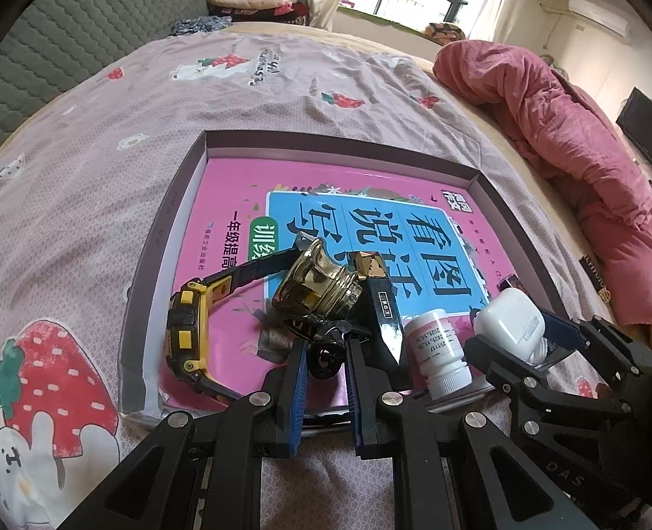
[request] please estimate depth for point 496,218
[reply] About 24.7 centimeters
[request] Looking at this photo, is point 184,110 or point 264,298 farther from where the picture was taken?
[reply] Point 184,110
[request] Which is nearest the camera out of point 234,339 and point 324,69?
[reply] Point 234,339
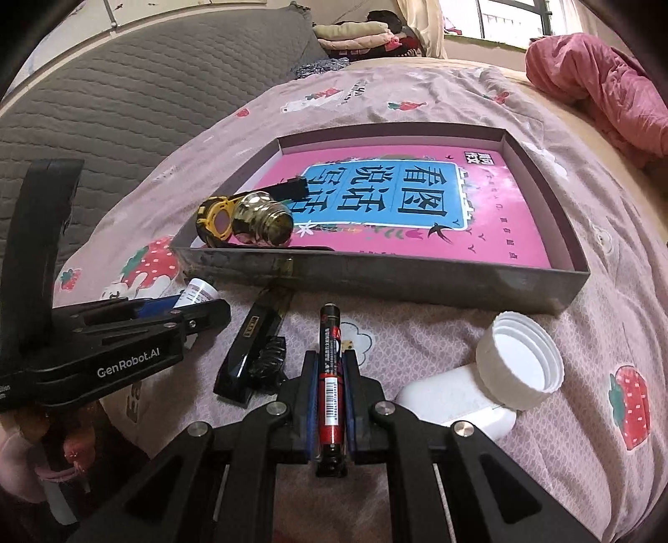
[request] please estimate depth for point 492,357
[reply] About 9.2 centimeters
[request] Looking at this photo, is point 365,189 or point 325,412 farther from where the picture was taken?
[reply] Point 365,189
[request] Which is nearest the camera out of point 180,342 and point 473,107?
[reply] Point 180,342
